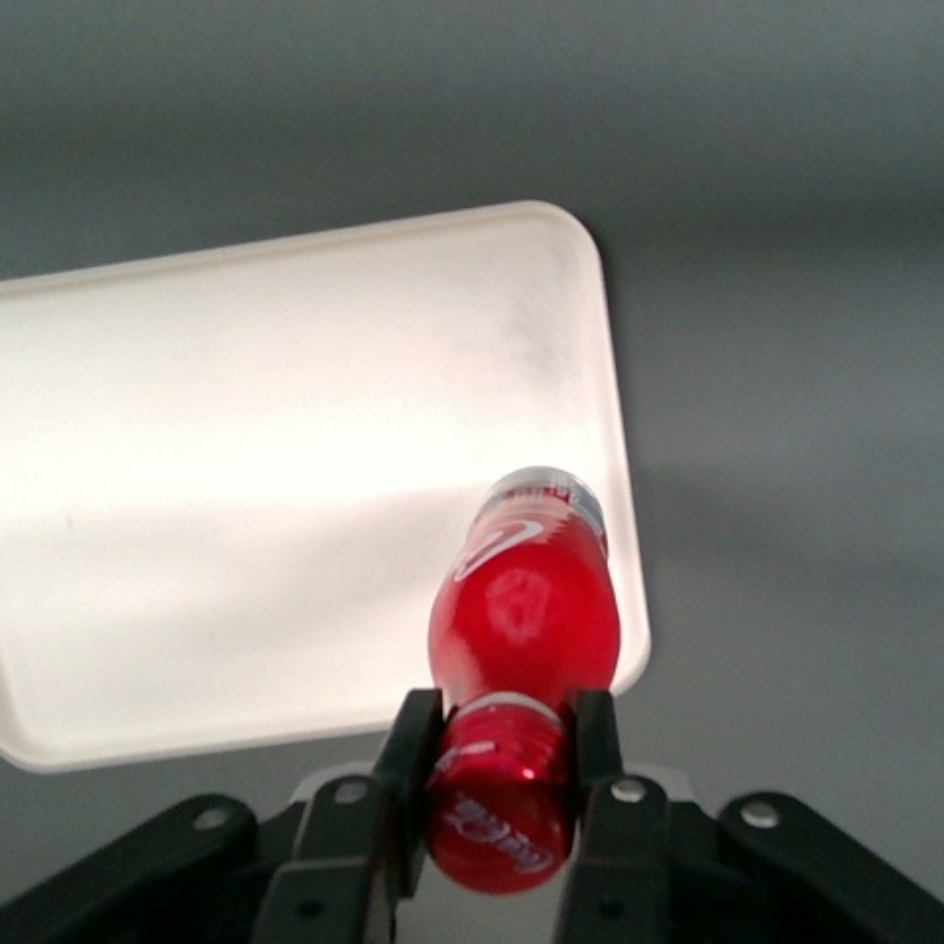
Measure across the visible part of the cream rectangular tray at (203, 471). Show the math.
Physical span ≈ 27.2 cm
Edges: (237, 248), (312, 736)
Span in the image = √((312 - 237)² + (736 - 248)²) = 494 px
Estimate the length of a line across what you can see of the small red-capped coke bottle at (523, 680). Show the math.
Physical span ≈ 4.2 cm
Edges: (434, 679), (609, 681)
Span in the image = √((609 - 434)² + (681 - 679)²) = 175 px
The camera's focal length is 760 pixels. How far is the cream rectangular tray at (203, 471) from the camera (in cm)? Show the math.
Depth = focal length · physical span / span in the image = 760 · 27.2 / 494 = 41.8 cm
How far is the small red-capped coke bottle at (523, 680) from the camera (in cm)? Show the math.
Depth = focal length · physical span / span in the image = 760 · 4.2 / 175 = 18.2 cm
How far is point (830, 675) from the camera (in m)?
0.432
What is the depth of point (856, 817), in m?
0.447
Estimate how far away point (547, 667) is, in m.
0.163
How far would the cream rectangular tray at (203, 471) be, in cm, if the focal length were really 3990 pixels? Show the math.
Depth = focal length · physical span / span in the image = 3990 · 27.2 / 494 = 219.7 cm
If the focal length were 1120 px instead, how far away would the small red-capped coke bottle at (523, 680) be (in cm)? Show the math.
Depth = focal length · physical span / span in the image = 1120 · 4.2 / 175 = 26.9 cm
